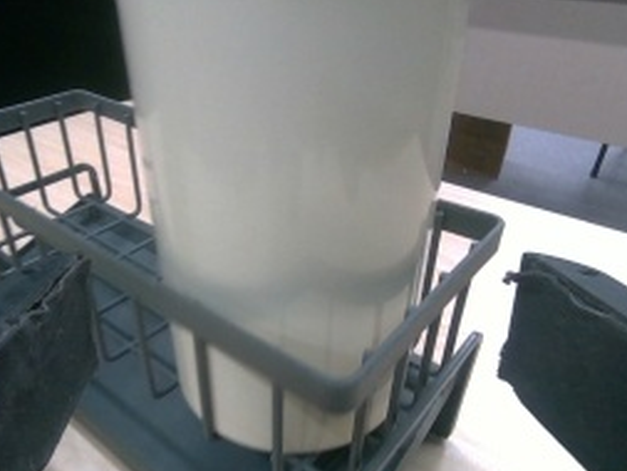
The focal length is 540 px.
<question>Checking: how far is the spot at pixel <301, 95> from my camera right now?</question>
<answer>Approx. 0.102 m</answer>
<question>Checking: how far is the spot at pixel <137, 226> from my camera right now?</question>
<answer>Approx. 0.282 m</answer>
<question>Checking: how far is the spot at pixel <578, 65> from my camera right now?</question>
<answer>Approx. 1.474 m</answer>
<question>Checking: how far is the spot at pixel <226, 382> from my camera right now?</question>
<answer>Approx. 0.148 m</answer>
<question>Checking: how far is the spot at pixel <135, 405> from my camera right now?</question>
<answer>Approx. 0.207 m</answer>
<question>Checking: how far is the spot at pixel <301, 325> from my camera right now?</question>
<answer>Approx. 0.131 m</answer>
